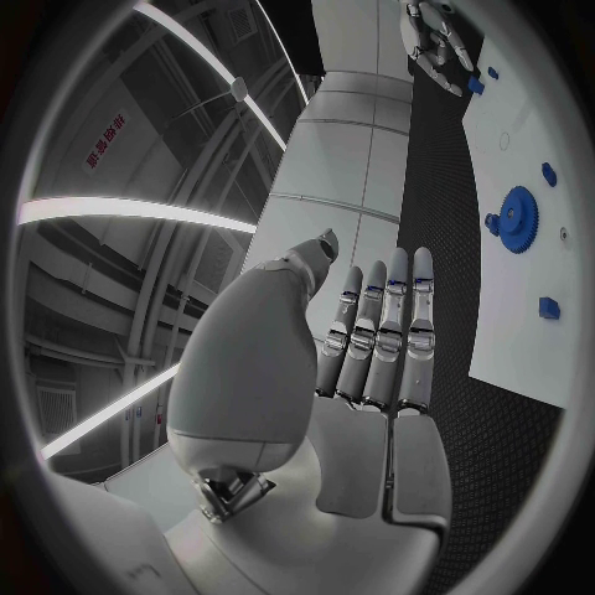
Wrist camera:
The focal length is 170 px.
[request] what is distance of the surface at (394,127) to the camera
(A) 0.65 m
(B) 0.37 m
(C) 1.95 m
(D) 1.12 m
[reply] (D)
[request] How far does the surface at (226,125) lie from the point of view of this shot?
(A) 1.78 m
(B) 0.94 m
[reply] (A)
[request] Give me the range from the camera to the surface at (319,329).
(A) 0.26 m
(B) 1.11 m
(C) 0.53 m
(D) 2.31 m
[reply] (B)
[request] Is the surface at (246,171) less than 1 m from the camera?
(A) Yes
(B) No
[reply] (B)
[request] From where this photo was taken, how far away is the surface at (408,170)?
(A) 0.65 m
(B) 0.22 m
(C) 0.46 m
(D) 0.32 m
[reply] (C)
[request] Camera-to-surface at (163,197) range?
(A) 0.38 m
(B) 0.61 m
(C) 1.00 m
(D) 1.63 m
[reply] (D)
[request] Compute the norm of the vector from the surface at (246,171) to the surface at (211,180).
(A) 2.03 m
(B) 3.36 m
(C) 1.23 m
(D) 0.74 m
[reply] (D)
